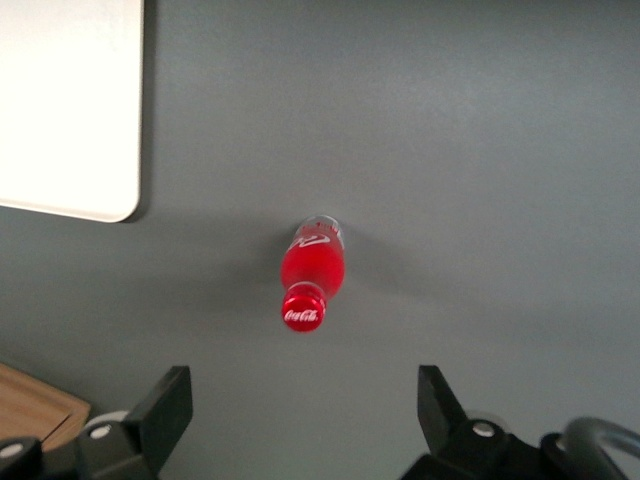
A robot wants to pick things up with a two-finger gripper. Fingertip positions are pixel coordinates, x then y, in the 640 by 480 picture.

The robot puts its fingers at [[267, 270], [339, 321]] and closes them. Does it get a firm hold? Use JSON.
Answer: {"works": true}

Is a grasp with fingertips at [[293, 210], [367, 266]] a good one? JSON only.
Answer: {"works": false, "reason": "misses"}

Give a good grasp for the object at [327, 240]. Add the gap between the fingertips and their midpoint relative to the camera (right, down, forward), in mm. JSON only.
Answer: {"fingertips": [[272, 275], [343, 289]], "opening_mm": 47, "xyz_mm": [-11, 27, 249]}

